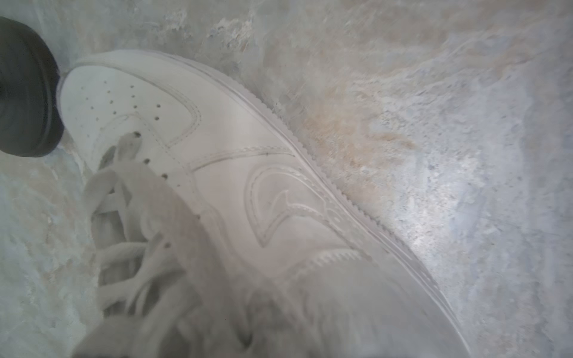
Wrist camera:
**Question:** Is the spot at pixel [370, 32] at less than 7.5 centimetres from the camera?
**Answer:** No

**Question:** How far is it from the spot at pixel [45, 18] over to the spot at pixel [406, 34]? Round it. Write numbers in words.
**Answer:** Twenty-seven centimetres

**Question:** Determine the distance from the spot at pixel [370, 32] to the spot at pixel [299, 86]. Round it. Write numbers in words.
**Answer:** Five centimetres

**Question:** Could you figure out which of the spot at pixel [191, 131] and the spot at pixel [45, 18] is farther away?
**Answer:** The spot at pixel [45, 18]

**Question:** Along the viewing direction, how far away is the spot at pixel [277, 11]? Round it. Write numbers in words.
**Answer:** Twelve centimetres

**Question:** What's the depth to the spot at pixel [393, 37]? Round it. Write numbers in words.
**Answer:** Eleven centimetres

**Question:** Roughly how far is the spot at pixel [393, 37] from the spot at pixel [277, 11] in the actual scene? Round it. Write numbers in words.
**Answer:** Seven centimetres

**Question:** If I'm looking through this camera, how far away is the spot at pixel [406, 34]? Round it. Write numbers in words.
**Answer:** Eleven centimetres

